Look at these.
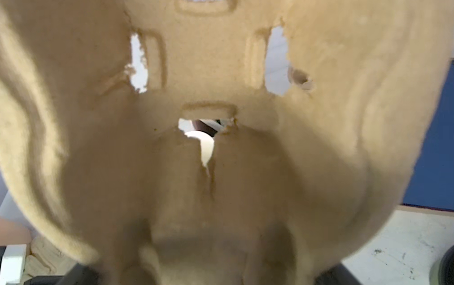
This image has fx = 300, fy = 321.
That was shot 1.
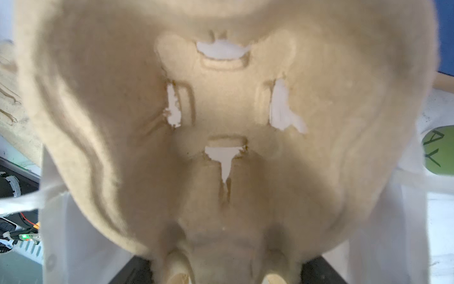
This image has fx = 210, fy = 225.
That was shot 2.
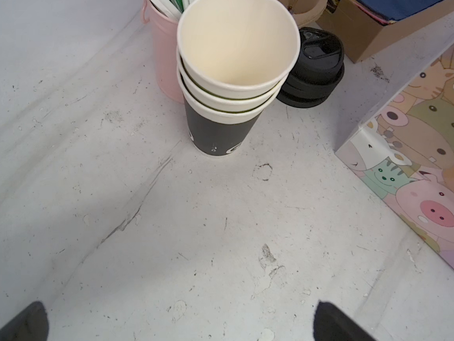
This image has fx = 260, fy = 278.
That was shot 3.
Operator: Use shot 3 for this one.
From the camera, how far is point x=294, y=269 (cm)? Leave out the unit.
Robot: 28.5
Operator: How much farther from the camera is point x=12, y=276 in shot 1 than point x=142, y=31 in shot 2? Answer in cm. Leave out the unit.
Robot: 26.7
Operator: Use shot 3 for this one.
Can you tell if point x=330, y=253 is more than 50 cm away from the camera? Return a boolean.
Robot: false
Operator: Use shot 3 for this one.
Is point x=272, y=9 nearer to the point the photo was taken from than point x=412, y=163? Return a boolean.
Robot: true
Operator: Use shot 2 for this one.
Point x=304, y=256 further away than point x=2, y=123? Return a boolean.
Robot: false
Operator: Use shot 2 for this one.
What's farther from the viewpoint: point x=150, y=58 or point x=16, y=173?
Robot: point x=16, y=173
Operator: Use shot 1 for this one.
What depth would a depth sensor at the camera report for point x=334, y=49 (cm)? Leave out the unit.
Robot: 7.1
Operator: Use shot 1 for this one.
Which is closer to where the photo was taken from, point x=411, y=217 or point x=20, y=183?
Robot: point x=20, y=183
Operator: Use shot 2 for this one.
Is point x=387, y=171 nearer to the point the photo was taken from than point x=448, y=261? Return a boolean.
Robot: true
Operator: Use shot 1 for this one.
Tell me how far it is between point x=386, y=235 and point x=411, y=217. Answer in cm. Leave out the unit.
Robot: 4.3
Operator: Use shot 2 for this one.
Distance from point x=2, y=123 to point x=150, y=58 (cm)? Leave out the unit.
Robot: 44.2
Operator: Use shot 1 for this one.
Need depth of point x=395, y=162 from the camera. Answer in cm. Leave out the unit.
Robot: 7.2
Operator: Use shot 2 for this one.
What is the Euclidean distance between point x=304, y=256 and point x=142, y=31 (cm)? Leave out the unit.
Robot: 8.7
